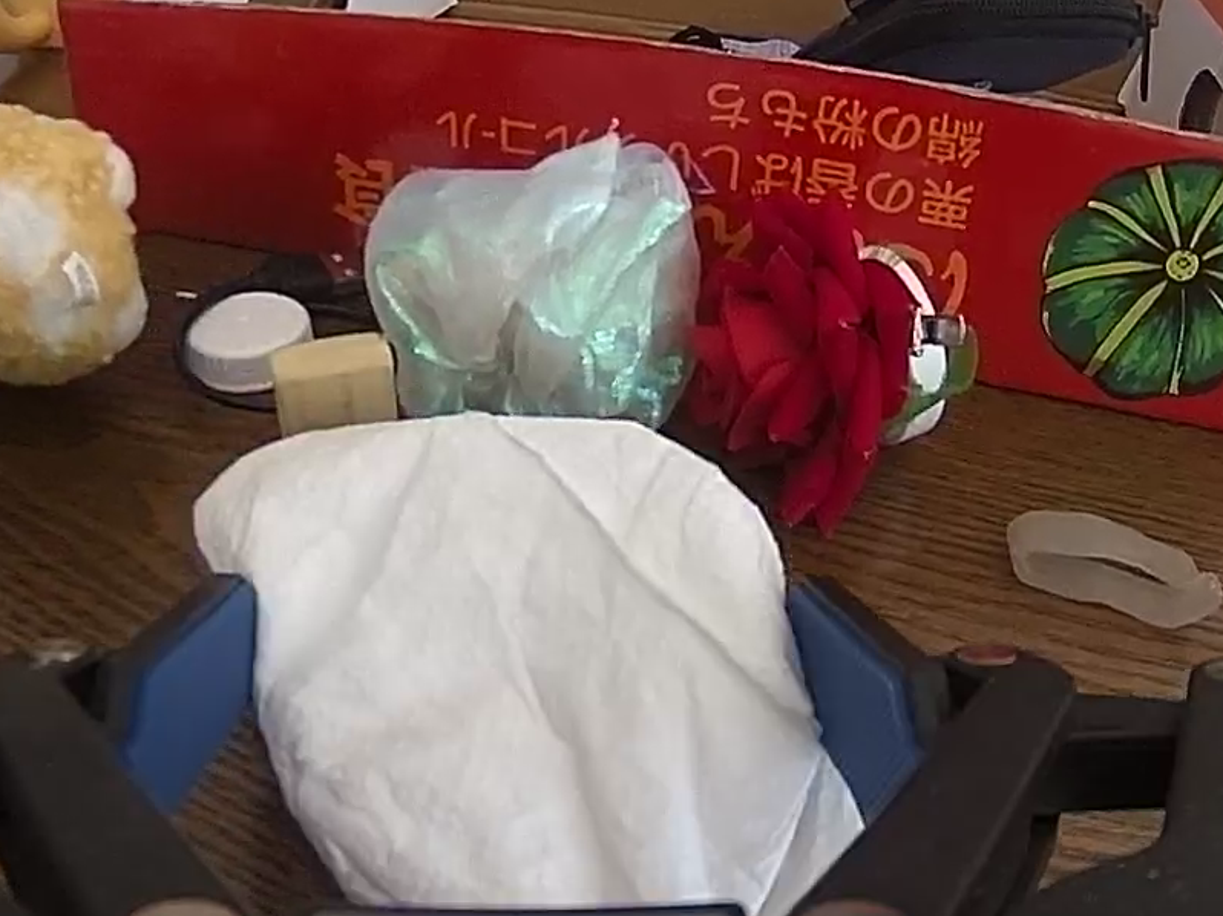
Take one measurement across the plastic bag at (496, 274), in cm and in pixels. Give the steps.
Actual size: about 6.0 cm
Opposite edges: (367, 269), (698, 283)
Size in the image = sqrt((698 - 367)^2 + (283 - 269)^2) = 331 px
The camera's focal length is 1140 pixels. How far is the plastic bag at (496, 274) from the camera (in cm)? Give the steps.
Depth = focal length * actual size / size in the image = 1140 * 6.0 / 331 = 20.7 cm
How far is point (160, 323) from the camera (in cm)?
27.3
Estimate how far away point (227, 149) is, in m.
0.288
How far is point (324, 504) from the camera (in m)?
0.148
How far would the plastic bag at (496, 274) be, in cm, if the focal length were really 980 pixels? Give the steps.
Depth = focal length * actual size / size in the image = 980 * 6.0 / 331 = 17.8 cm
